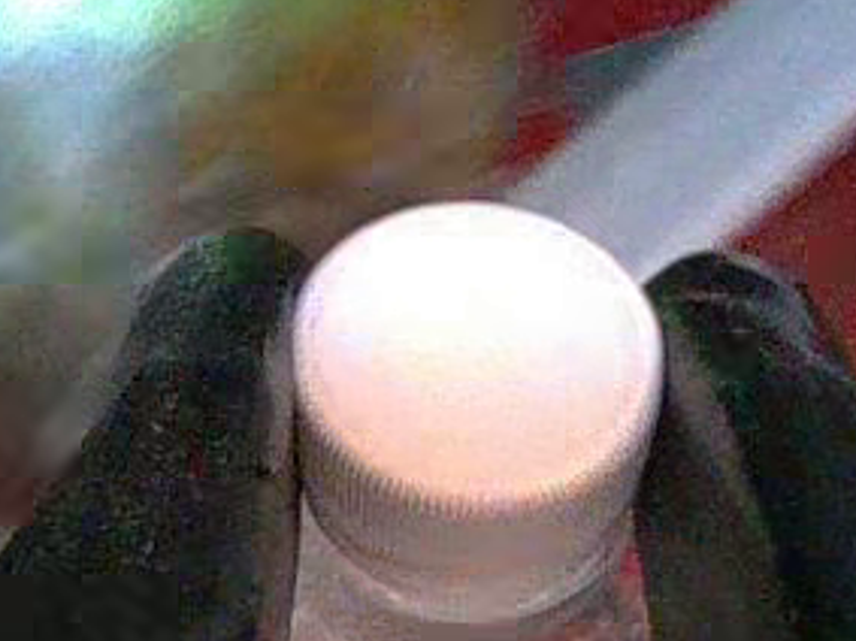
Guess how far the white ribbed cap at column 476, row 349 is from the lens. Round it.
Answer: The z-distance from the camera to the white ribbed cap at column 476, row 349 is 9 centimeters.
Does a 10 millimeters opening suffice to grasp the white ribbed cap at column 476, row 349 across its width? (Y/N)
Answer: N.
